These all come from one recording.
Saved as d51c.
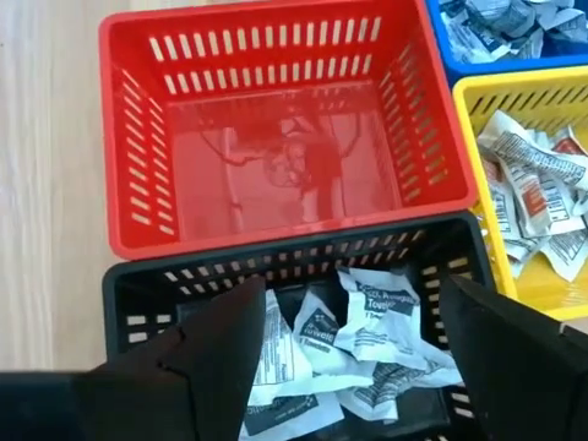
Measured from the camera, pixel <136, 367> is 5.9 cm away.
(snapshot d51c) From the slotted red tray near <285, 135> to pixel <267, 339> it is 11.6 cm.
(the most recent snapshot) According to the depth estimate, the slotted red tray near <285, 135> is 22.9 cm from the camera.
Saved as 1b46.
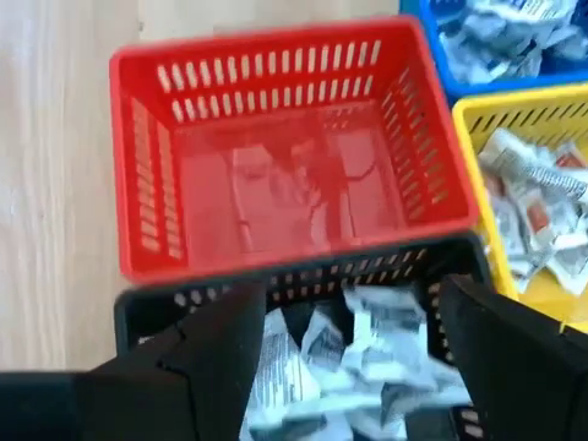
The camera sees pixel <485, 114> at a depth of 19.2 cm.
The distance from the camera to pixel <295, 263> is 16.3 cm.
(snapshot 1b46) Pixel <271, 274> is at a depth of 16.5 cm.
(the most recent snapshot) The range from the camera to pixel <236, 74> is 20.9 cm.
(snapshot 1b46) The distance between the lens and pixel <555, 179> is 19.9 cm.
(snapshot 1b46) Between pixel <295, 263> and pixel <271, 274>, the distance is 1.1 cm.
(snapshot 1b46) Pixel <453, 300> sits 9.4 cm from the camera.
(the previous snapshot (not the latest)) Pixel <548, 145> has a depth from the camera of 22.6 cm.
